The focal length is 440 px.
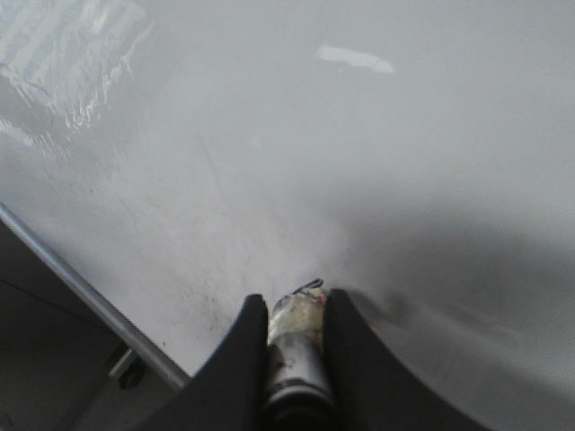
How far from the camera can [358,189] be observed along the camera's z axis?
178 mm

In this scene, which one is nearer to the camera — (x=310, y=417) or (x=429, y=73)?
(x=310, y=417)

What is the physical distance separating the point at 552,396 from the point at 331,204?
3.95 inches

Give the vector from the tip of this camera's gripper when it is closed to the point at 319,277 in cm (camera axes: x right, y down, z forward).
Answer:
(1.2, -0.1, 7.4)

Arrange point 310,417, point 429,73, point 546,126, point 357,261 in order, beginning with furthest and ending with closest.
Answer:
point 357,261
point 429,73
point 546,126
point 310,417

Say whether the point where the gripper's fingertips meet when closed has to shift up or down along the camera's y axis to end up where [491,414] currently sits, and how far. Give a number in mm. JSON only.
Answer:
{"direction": "down", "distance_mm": 40}

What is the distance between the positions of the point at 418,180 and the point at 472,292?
0.147ft

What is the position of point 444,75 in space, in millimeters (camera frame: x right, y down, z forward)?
(54, -46, 157)

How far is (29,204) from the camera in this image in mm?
339

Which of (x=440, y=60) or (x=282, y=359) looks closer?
(x=282, y=359)

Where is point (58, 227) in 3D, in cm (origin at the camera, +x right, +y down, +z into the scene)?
(-16.3, 1.5, 31.2)

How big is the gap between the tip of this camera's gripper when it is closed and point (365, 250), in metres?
0.070

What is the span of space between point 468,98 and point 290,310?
0.328 feet

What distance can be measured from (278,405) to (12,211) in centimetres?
38.2

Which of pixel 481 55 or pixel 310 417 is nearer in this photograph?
pixel 310 417

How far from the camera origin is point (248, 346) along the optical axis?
0.086m

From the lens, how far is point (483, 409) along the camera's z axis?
154 mm

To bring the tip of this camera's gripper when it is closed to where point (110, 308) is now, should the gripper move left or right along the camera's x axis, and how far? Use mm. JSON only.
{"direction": "left", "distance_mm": 121}

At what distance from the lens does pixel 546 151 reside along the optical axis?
140 mm

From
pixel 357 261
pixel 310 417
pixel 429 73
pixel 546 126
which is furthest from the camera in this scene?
pixel 357 261

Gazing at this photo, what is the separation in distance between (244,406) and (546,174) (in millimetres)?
122

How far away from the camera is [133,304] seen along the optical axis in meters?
0.264

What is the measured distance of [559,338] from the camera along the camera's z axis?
0.142m

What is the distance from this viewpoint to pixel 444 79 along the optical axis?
0.516 ft

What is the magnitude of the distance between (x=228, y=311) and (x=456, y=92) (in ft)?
0.455

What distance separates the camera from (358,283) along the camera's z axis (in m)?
0.183

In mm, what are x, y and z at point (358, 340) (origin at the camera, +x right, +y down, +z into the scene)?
(13, 26, 85)
